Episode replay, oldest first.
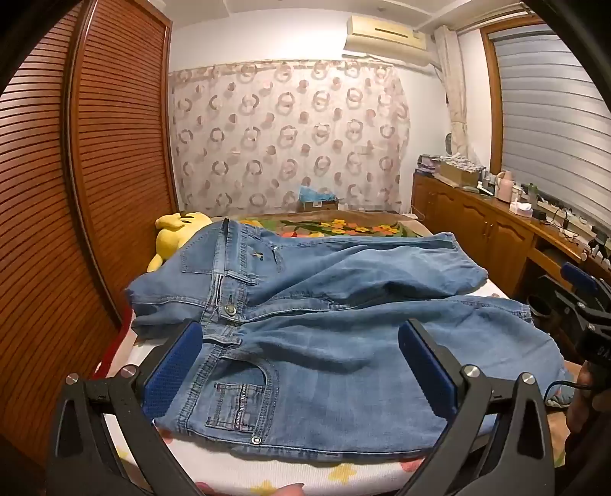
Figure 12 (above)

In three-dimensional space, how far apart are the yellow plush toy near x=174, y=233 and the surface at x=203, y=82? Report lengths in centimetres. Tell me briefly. Estimated: 164 centimeters.
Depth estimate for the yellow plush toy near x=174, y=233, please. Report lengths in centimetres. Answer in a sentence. It's 95 centimeters away.
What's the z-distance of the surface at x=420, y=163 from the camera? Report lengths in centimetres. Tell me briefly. Roughly 197 centimeters from the viewpoint.
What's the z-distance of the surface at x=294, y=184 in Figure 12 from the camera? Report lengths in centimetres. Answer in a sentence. I'd say 212 centimeters.
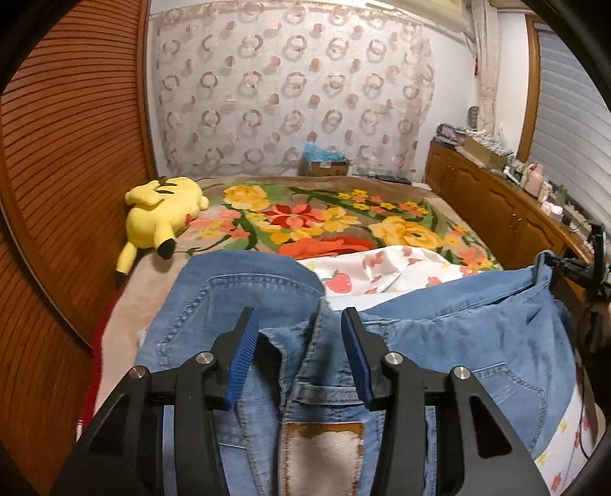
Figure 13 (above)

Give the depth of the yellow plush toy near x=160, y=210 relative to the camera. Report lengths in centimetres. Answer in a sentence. The yellow plush toy near x=160, y=210 sits about 65 centimeters away.
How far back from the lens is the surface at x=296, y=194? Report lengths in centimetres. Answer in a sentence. I'd estimate 108 centimeters.
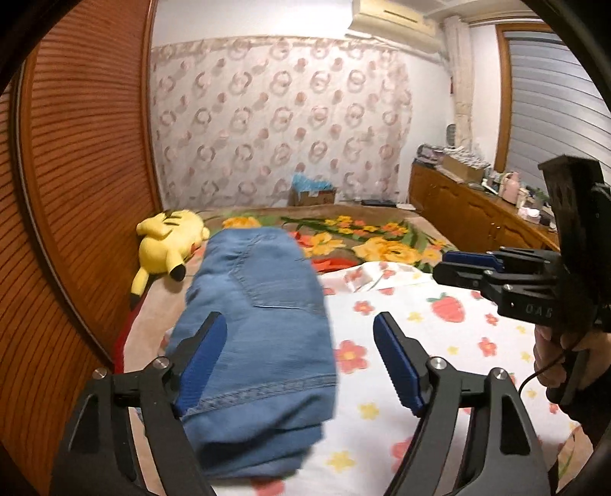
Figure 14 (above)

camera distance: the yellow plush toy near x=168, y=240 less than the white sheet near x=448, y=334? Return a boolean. false
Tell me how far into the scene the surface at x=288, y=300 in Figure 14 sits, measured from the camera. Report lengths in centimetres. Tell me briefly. About 24 centimeters.
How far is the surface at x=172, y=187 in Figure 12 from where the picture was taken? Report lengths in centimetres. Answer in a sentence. That's 117 centimeters.
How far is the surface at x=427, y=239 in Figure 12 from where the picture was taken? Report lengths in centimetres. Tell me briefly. Depth: 53 centimeters.
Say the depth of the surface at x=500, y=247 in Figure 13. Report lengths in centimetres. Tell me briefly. About 111 centimeters.
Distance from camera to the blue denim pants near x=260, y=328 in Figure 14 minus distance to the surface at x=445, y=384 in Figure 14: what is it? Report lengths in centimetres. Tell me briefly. Close to 15 centimeters.
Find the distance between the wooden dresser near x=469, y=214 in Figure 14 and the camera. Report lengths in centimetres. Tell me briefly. Roughly 135 centimeters from the viewpoint.
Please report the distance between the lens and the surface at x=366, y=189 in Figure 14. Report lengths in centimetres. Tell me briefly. About 203 centimeters.
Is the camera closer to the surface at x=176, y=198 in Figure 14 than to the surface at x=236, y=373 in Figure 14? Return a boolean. false
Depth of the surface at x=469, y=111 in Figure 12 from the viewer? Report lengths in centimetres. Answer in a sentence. The camera is 140 centimeters from the surface at x=469, y=111 in Figure 12.
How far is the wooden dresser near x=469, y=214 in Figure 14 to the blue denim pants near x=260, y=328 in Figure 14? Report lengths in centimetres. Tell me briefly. Roughly 174 centimeters.
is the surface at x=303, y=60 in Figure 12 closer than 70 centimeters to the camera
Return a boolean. false
